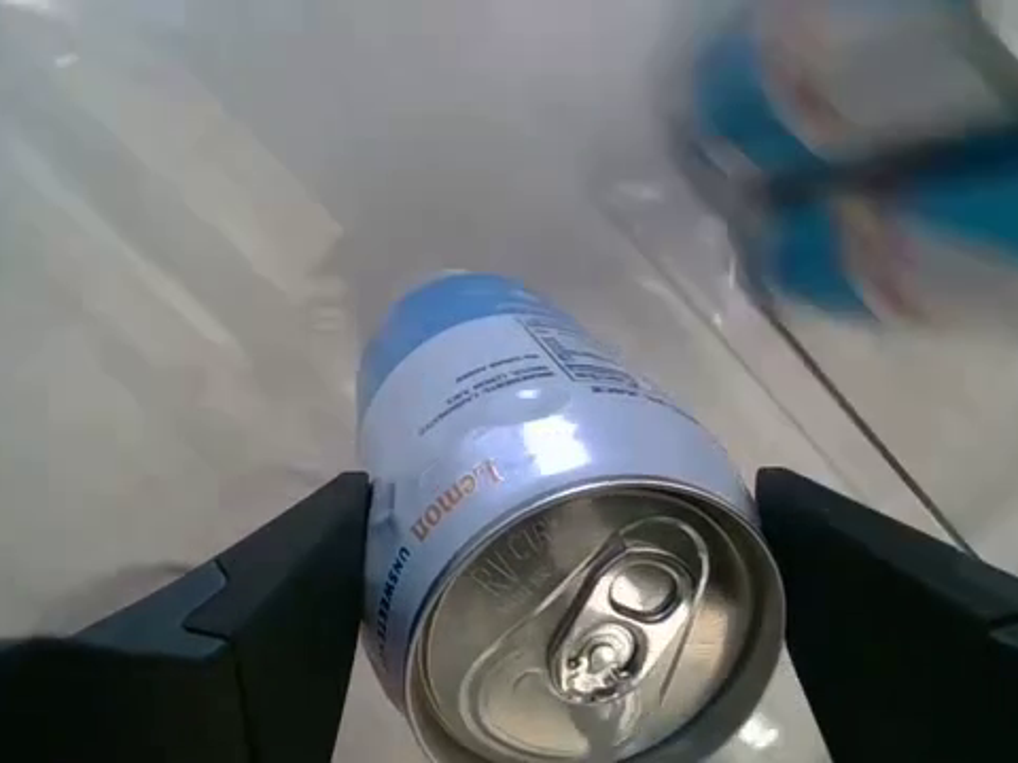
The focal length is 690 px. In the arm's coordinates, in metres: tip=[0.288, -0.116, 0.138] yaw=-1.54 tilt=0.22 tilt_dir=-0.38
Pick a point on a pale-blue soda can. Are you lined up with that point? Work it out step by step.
Pale-blue soda can: at (543, 530)
Going straight down, the gripper lands at: (569, 498)
Error right in the image ~ -0.007 m
Error up in the image ~ 0.003 m
Image right, in the arm's axes = (cos(yaw), sin(yaw)) = (cos(-1.54), sin(-1.54)) = (0.031, -1.000)
Image up, in the arm's axes = (-sin(yaw), cos(yaw)) = (1.000, 0.031)
Move = error right * image right + error up * image up = -0.007 * (0.031, -1.000) + 0.003 * (1.000, 0.031) = (0.003, 0.007) m
Goal = tip + move = (0.288, -0.116) + (0.003, 0.007) = (0.291, -0.109) m
Distance to move = sqrt(0.003**2 + 0.007**2) = 0.008 m
Lined up (within 0.02 m)? 0.008 < 0.02, so yes
